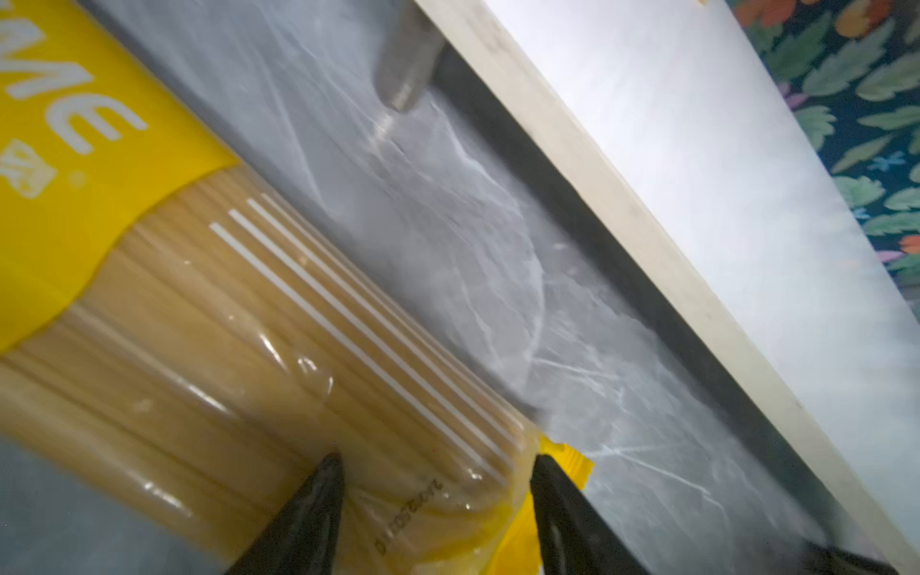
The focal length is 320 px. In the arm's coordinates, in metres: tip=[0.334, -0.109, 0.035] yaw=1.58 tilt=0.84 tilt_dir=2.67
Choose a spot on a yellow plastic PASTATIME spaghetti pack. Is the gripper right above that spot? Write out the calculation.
Yellow plastic PASTATIME spaghetti pack: at (209, 356)
Going straight down, the gripper lands at: (430, 472)
Gap right in the picture ≈ -0.062 m
Gap up in the picture ≈ 0.032 m
Picture right, in the arm's axes = (cos(yaw), sin(yaw)) = (cos(1.58), sin(1.58)) = (-0.009, 1.000)
Picture up, in the arm's axes = (-sin(yaw), cos(yaw)) = (-1.000, -0.009)
Move = gap right × picture right + gap up × picture up = -0.062 × (-0.009, 1.000) + 0.032 × (-1.000, -0.009) = (-0.031, -0.062) m
New position = tip + move = (0.334, -0.109) + (-0.031, -0.062) = (0.303, -0.171) m
Distance to move = √((-0.031)² + (-0.062)²) = 0.069 m
Lined up (within 0.02 m)? 0.069 ≥ 0.02, so no
